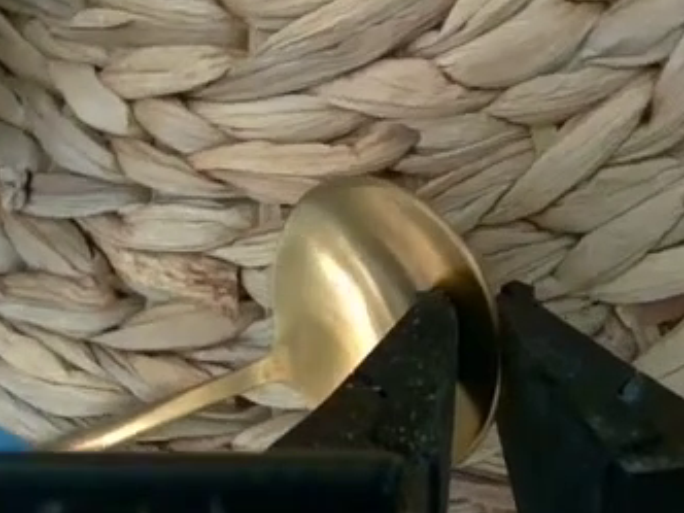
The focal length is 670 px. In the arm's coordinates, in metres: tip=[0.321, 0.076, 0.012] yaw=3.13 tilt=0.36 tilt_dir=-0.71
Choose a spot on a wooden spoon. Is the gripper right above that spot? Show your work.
Wooden spoon: pixel (357, 297)
Spot straight below the gripper: (475, 299)
Offset right in the picture ≈ -0.018 m
Offset up in the picture ≈ 0.002 m
Picture right, in the arm's axes = (cos(yaw), sin(yaw)) = (cos(3.13), sin(3.13)) = (-1.000, 0.012)
Picture up, in the arm's axes = (-sin(yaw), cos(yaw)) = (-0.012, -1.000)
Move = offset right × picture right + offset up × picture up = -0.018 × (-1.000, 0.012) + 0.002 × (-0.012, -1.000) = (0.018, -0.002) m
New position = tip + move = (0.321, 0.076) + (0.018, -0.002) = (0.339, 0.074) m
Distance to move = √(0.018² + (-0.002)²) = 0.018 m
Lined up (within 0.02 m)? 0.018 < 0.02, so yes
